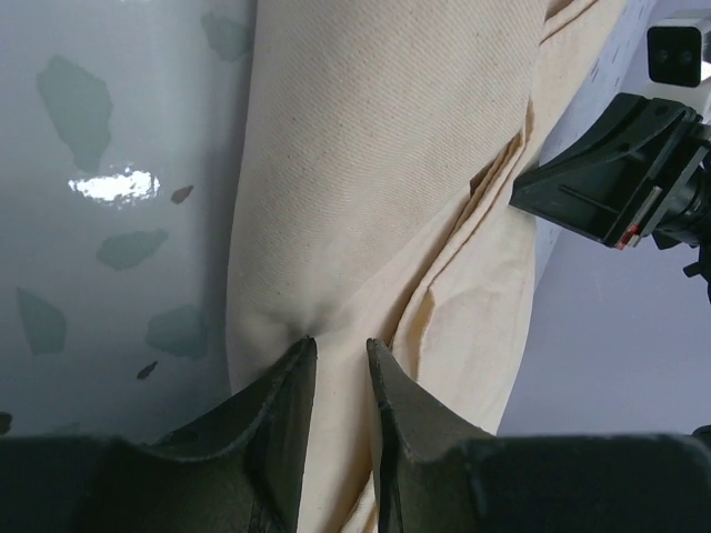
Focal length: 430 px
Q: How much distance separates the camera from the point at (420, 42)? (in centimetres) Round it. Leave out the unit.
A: 9
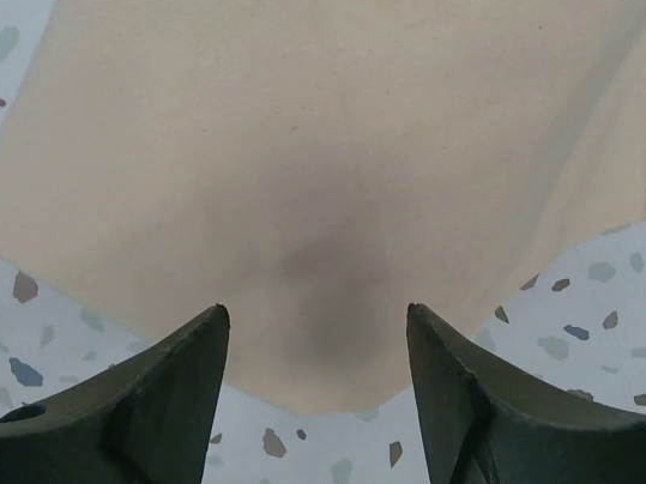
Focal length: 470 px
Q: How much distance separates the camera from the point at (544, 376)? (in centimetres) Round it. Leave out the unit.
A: 26
